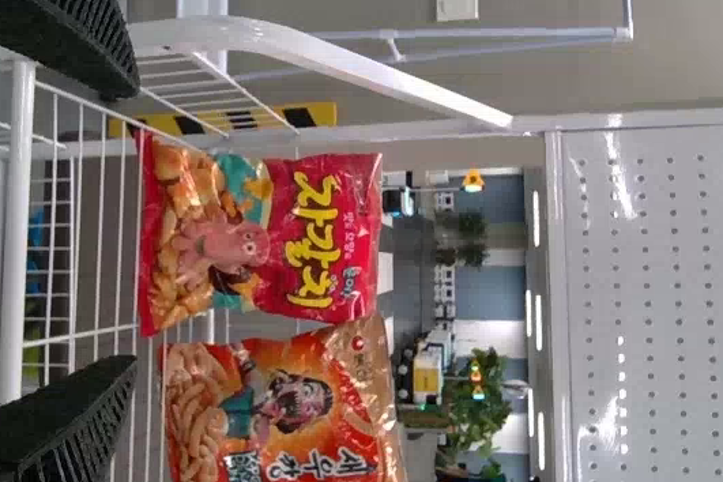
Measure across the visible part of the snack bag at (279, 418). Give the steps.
Actual size ≈ 20.7 cm
Edge pixels: (168, 434), (393, 403)
Size in pixels = √((393 - 168)² + (434 - 403)²) = 227 px
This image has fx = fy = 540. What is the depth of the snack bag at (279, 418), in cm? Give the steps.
Distance from the camera = focal length · actual size / size in pixels = 540 · 20.7 / 227 = 49.2 cm
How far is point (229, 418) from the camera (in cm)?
47.4
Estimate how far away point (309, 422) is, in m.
0.480
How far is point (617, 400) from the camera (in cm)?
47.3
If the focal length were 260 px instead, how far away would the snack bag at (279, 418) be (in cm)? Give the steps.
Distance from the camera = focal length · actual size / size in pixels = 260 · 20.7 / 227 = 23.7 cm
